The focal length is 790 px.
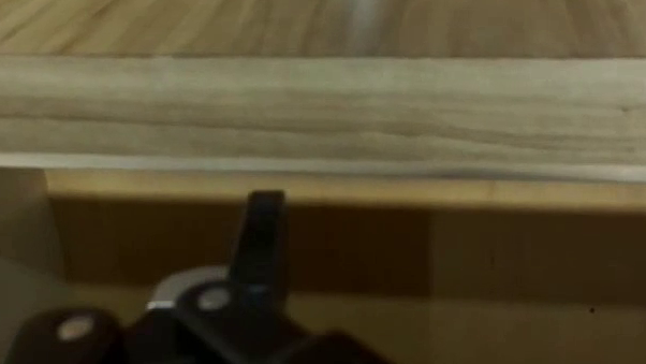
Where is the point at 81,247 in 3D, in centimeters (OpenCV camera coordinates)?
(-9.2, 2.5, 30.4)

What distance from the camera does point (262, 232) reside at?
0.140 meters

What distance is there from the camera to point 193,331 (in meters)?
0.111

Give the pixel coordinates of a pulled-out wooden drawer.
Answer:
(322, 112)

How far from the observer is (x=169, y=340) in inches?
4.63

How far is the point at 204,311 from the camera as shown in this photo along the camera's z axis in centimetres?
11.5

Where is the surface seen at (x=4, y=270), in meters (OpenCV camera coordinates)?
(-0.103, 0.028, 0.262)

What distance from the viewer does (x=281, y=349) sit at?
100 mm

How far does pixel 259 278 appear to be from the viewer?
0.418ft

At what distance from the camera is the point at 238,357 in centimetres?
10.3

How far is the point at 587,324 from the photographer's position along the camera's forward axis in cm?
27.6
